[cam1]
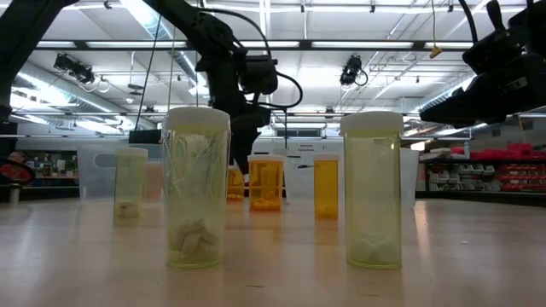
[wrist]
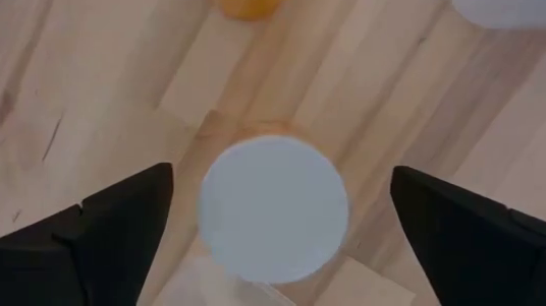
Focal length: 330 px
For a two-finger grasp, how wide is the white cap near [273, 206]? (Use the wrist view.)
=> About 45 mm.
